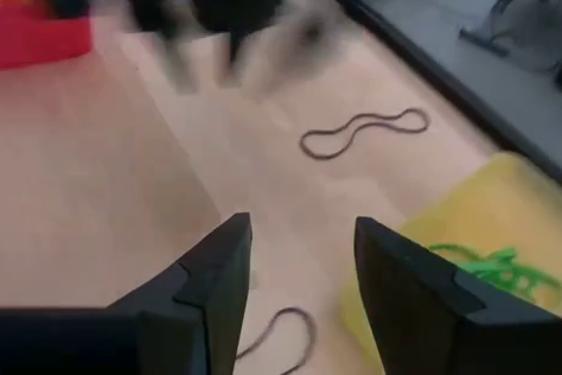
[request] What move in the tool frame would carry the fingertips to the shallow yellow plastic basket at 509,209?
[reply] right by 0.207 meters; down by 0.106 meters; forward by 0.217 meters
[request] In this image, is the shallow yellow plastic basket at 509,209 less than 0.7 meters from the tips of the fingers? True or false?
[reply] true
